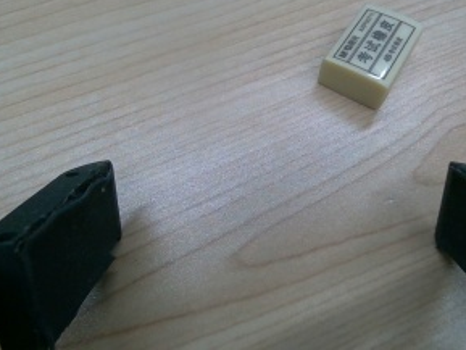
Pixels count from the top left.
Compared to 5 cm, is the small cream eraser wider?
No
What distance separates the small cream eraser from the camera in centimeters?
11.2 cm
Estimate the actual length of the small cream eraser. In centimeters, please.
3.4 cm
